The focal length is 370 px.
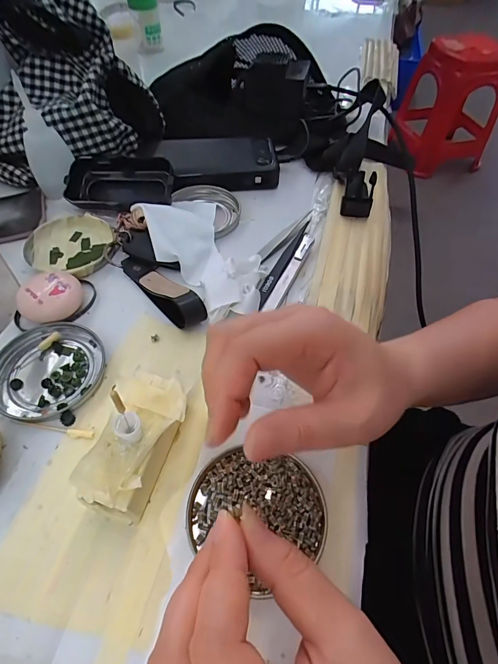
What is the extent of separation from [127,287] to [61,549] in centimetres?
19.8

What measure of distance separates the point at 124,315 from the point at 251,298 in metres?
0.108

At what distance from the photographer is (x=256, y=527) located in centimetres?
14.8

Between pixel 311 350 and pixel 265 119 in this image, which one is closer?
pixel 311 350

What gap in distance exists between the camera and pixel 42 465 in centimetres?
23.5

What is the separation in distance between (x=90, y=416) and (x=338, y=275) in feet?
0.755

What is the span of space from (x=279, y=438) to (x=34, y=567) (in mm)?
166

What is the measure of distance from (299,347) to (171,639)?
11.5 centimetres

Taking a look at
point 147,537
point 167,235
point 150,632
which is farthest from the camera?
point 167,235

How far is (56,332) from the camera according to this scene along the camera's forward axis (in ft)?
0.942

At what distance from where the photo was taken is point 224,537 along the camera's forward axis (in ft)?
0.462

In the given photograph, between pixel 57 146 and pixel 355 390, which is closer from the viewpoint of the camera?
pixel 355 390

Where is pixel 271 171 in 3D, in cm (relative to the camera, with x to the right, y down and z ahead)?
(2.5, -17.4, 39.5)

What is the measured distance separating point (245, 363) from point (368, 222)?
0.274 m

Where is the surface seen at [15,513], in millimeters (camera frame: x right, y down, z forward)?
(-139, 108, 218)

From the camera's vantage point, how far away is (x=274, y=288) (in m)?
0.318

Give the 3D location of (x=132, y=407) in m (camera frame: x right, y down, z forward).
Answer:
(-0.071, 0.046, 0.224)

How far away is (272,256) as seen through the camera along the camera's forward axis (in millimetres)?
341

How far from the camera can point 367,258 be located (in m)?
0.345

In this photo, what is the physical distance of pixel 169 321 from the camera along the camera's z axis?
0.301 meters

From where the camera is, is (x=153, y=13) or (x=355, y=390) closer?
(x=355, y=390)

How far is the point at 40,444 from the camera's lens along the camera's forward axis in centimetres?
24.2

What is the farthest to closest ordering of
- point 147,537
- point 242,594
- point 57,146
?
point 57,146
point 147,537
point 242,594
